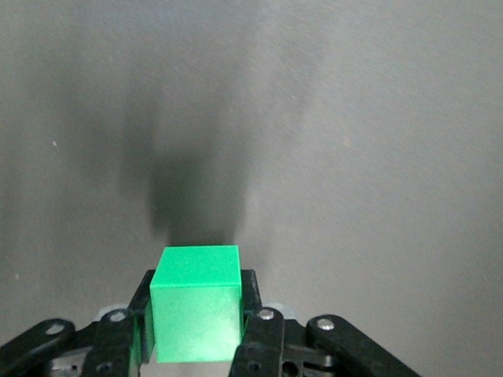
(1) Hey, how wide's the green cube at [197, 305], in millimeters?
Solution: 34 mm
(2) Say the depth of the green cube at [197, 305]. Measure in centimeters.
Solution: 12.8 cm
